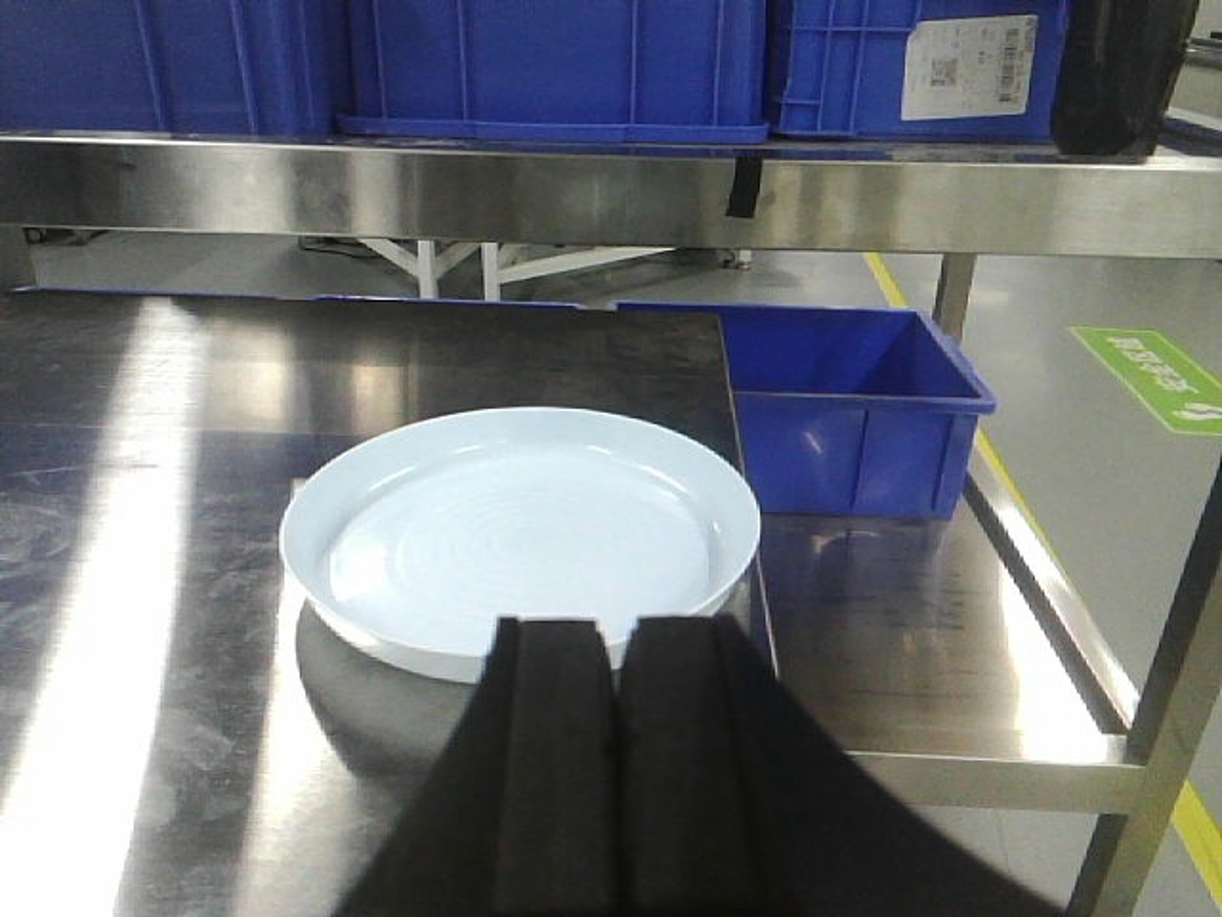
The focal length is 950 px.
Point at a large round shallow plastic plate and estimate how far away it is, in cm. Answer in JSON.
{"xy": [455, 524], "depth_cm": 39.3}
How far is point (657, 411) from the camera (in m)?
0.503
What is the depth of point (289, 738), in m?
0.288
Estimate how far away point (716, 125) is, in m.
0.759
